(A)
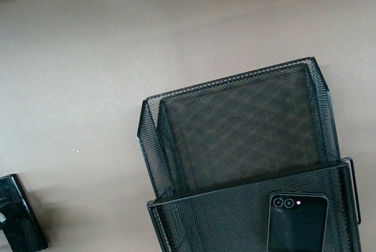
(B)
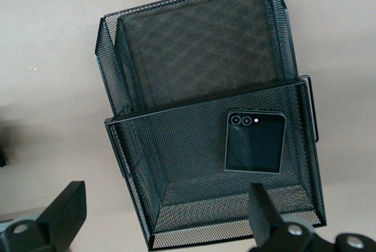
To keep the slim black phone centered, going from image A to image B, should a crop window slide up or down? Up.
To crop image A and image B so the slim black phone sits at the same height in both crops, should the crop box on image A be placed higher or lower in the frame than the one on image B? Lower.
